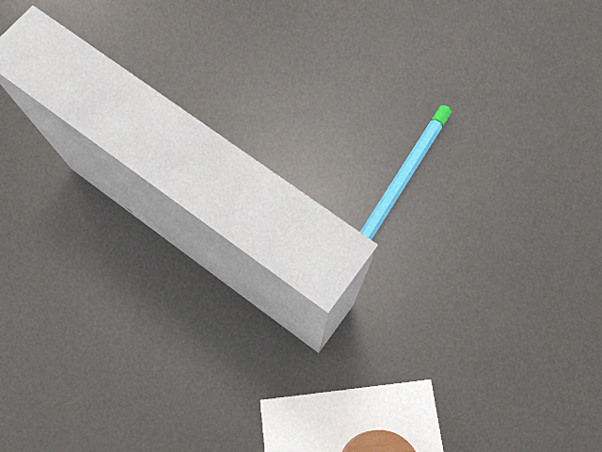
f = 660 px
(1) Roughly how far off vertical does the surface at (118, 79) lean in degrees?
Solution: 90
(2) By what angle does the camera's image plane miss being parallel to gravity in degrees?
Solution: 72
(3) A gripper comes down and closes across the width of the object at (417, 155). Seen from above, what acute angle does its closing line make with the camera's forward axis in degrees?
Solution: 58
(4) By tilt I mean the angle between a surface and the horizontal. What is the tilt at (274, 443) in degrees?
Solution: 0
